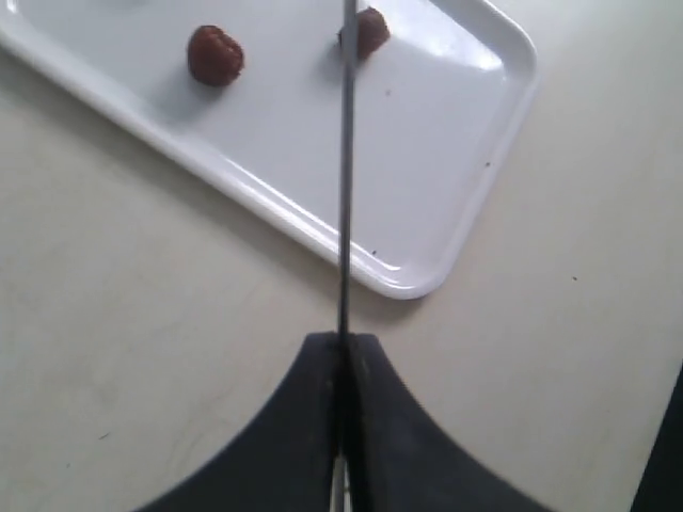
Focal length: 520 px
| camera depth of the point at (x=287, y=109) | 27.5cm |
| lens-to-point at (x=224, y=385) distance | 23.9cm |
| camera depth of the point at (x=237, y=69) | 25.4cm |
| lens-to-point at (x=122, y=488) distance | 21.9cm |
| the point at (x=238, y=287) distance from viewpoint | 25.0cm |
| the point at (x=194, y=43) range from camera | 24.3cm |
